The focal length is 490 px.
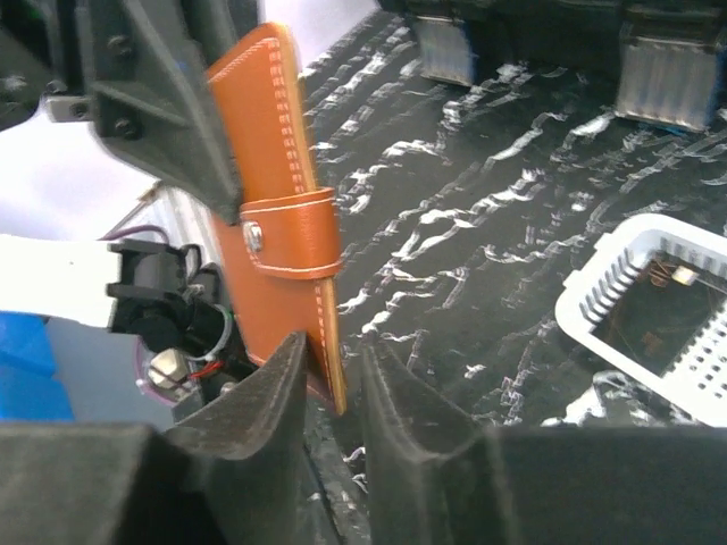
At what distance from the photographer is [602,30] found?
15.61 inches

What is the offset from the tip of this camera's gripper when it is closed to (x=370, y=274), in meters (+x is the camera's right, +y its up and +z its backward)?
(0.016, 0.019, -0.339)

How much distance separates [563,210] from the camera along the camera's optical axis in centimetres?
42.7

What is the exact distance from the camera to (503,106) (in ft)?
1.666

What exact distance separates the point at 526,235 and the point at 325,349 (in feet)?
1.113

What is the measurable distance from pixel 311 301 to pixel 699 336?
1.040ft

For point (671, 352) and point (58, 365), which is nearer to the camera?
point (671, 352)

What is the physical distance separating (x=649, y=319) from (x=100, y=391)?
59.4cm

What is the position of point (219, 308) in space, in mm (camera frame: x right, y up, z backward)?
(-157, -39, -531)

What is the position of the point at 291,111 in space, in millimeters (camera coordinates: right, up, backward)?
(-18, 40, -122)

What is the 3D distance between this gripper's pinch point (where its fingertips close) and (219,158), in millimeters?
66

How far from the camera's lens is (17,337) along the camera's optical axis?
641mm

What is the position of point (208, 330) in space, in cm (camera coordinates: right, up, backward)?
(-15.8, -5.9, -49.2)

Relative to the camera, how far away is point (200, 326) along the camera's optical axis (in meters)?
0.483

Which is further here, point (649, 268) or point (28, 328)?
point (28, 328)

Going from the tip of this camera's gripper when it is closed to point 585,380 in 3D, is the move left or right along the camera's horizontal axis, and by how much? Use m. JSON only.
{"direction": "right", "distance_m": 0.168}

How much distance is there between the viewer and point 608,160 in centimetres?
42.9

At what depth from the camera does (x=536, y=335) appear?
1.278 ft

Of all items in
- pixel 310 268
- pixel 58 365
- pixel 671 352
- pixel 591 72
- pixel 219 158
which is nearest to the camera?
pixel 310 268

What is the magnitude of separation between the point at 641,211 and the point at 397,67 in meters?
0.347

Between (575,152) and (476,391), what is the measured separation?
230 millimetres

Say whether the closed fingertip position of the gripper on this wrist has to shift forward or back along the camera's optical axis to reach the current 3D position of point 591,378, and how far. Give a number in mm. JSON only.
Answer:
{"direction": "forward", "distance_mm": 210}

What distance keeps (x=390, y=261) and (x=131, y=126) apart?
0.322m

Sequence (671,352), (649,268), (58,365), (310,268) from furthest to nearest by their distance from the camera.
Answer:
1. (58,365)
2. (649,268)
3. (671,352)
4. (310,268)

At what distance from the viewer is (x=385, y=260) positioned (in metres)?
0.488

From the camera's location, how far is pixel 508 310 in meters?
0.409

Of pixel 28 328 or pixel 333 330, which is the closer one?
pixel 333 330
